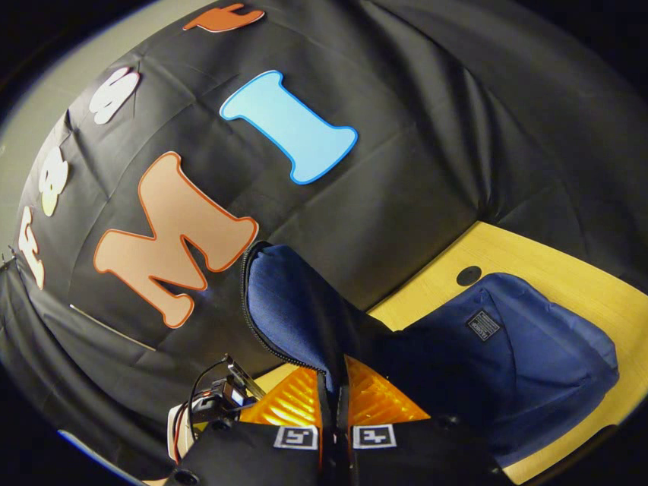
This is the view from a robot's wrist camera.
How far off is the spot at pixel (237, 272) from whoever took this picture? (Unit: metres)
0.508 m

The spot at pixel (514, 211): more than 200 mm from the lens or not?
Yes

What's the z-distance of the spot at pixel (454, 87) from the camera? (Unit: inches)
16.6 in

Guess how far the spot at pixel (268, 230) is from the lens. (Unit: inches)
19.5 in

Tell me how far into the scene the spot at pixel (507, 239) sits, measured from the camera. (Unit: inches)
16.8 in

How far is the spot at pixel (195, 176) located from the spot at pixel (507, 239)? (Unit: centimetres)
68.9 cm

